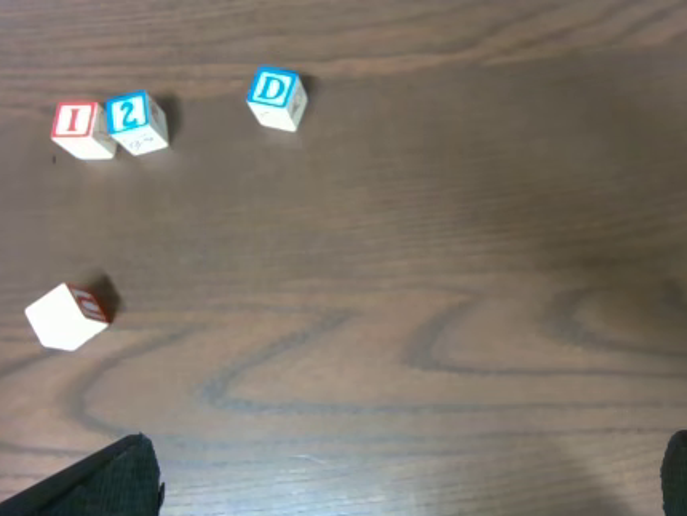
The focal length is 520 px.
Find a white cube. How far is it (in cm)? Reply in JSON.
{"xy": [67, 320], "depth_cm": 33.5}
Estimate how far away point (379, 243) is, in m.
0.363
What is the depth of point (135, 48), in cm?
41.7
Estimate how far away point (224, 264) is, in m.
0.367
